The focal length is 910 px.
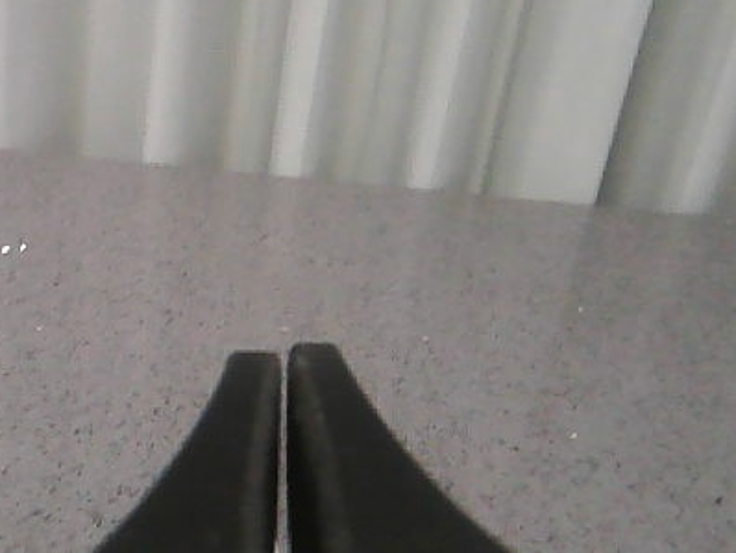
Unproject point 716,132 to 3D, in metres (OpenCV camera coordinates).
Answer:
(0.318, -0.134, 0.868)

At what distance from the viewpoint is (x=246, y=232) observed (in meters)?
0.702

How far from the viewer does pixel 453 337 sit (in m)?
0.619

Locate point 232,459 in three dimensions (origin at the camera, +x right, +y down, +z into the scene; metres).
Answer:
(-0.013, 0.017, 0.089)

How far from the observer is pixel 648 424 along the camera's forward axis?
57.5 cm

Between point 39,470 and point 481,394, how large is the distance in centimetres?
26.0

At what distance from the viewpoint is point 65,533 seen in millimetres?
413

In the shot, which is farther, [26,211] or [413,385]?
[26,211]

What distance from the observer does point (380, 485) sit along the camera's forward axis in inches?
3.36

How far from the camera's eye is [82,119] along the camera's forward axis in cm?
81.6

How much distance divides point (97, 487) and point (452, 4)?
1.678 ft

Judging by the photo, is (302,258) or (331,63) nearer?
(302,258)

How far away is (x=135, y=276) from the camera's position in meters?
0.612

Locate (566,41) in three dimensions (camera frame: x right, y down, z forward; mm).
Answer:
(177, -209, 818)

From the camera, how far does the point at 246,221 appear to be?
2.357 feet

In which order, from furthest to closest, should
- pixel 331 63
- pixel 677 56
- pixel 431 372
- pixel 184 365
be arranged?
1. pixel 677 56
2. pixel 331 63
3. pixel 431 372
4. pixel 184 365

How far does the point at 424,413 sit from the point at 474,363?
0.229 feet

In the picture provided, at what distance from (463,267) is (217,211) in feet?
0.649

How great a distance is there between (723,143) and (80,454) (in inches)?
26.18

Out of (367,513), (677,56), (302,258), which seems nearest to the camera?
(367,513)

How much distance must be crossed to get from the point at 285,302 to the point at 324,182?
223mm

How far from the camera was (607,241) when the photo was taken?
2.638 ft

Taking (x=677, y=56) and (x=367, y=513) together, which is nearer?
(x=367, y=513)
